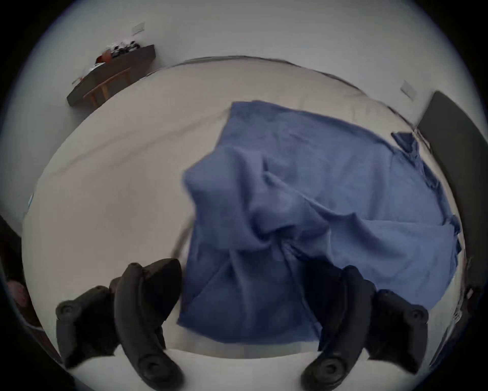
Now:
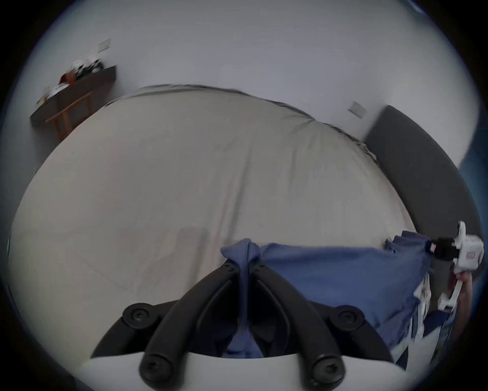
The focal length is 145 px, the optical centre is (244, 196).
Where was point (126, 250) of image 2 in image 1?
[132, 181]
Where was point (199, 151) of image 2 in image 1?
[250, 91]
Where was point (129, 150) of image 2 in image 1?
[166, 94]
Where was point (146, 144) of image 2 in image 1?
[186, 89]
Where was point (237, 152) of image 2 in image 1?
[295, 95]
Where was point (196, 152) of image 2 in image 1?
[247, 91]
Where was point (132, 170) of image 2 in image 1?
[167, 106]
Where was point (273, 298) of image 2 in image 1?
on the gripper
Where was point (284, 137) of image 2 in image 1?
[343, 97]
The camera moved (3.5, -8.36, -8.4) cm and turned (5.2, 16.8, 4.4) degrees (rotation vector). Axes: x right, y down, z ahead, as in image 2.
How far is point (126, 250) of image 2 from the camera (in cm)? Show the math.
In image 1: (132, 181)
Lens distortion: too large to triangulate
Depth ~ 17.2 cm
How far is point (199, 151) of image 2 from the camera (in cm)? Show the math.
In image 1: (250, 91)
Lens distortion: too large to triangulate
Depth ~ 35.0 cm
